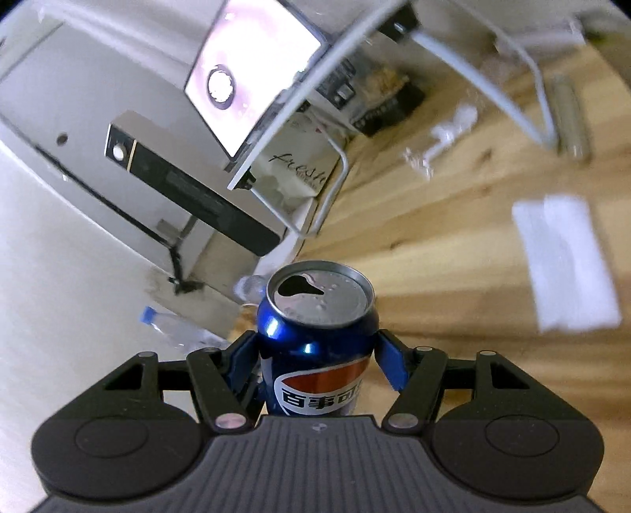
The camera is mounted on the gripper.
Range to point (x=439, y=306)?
9.7 in

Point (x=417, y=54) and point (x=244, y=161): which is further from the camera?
point (x=417, y=54)

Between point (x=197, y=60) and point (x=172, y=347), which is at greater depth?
point (x=172, y=347)

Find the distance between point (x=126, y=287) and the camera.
26.8 in

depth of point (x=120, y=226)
26.6 in

